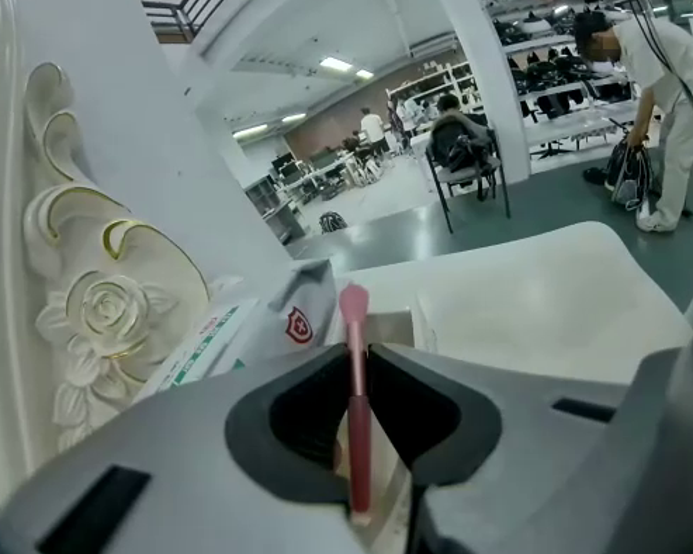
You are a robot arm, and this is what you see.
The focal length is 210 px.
Question: Give me the range from the camera to the thin pink makeup brush. I need it in cm. Write null for anything that's not in the picture.
Answer: 9.9 cm

Question: distance from camera to the spot at pixel (338, 116)? I need it in cm.
Answer: 387.8 cm

Question: Which has the lower depth value, the spot at pixel (234, 329) or the spot at pixel (345, 234)?
Answer: the spot at pixel (234, 329)

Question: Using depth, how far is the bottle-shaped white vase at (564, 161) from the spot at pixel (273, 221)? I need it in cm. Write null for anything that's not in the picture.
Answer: null

